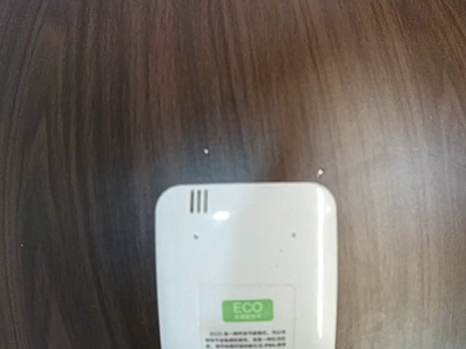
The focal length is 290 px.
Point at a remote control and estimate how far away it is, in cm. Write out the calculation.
Location: (246, 296)
Edge pixels: (158, 300), (336, 300)
Apparent size = 336 - 158 = 178 px
Physical size ~ 5.4 cm
Depth = focal length * physical size / apparent size = 290 * 5.4 / 178 = 8.8 cm
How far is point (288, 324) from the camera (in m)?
0.082
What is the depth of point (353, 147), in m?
0.104
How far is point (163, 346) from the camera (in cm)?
8.3
